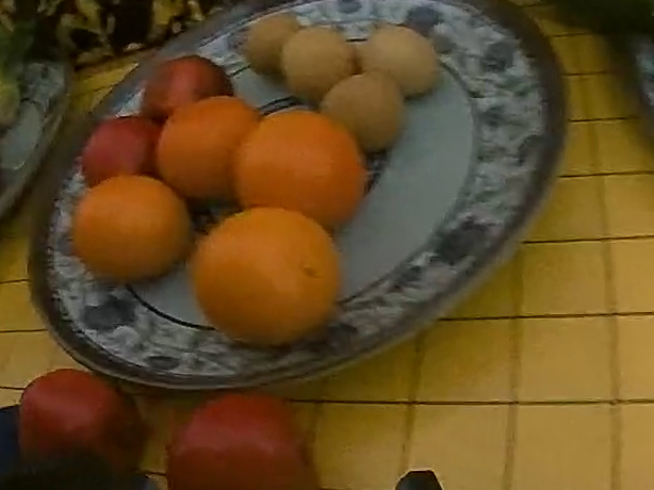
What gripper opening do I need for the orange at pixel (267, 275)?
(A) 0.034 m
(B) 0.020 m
(A)
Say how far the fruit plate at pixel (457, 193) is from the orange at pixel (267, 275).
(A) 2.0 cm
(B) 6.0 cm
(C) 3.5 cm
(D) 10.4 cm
(B)
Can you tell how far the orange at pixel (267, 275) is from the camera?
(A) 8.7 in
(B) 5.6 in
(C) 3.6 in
(B)
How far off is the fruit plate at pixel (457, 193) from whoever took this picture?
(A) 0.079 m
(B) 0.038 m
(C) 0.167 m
(C)
